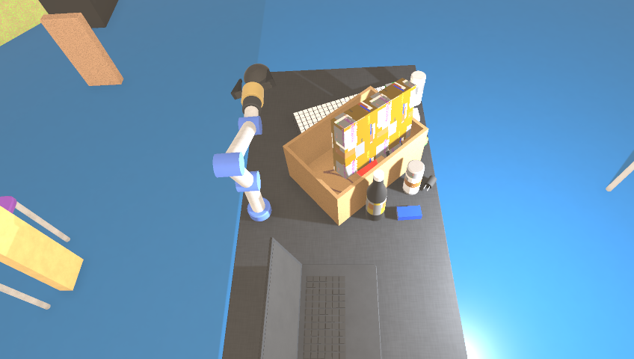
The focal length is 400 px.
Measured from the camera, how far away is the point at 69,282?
207.1 centimetres

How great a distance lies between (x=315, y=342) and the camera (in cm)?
107.3

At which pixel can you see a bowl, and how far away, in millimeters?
[256, 73], 1379 millimeters

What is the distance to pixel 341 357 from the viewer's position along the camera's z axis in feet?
3.44

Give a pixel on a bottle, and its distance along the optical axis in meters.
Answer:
(376,197), 1.146 meters

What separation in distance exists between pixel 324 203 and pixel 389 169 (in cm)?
23.1

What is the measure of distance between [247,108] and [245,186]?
0.28 meters

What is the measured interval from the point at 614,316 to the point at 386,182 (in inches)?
55.74

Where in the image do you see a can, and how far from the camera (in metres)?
(413, 176), 1.215 metres

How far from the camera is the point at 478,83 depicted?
8.814 feet

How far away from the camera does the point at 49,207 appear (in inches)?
94.34

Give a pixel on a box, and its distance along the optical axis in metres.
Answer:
[372, 127], 1.117 metres

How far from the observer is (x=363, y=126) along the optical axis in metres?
1.08

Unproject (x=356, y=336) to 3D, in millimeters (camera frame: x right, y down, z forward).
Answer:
(109, 427, 1074)

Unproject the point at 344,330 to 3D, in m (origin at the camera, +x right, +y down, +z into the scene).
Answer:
(0.075, 0.414, 1.083)

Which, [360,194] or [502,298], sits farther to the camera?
[502,298]

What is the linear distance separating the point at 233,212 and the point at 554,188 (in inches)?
71.67

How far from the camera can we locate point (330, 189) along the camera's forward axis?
3.757 feet

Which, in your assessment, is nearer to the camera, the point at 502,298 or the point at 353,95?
the point at 353,95

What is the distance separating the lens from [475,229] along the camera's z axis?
2122mm

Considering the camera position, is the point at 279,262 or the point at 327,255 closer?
the point at 279,262
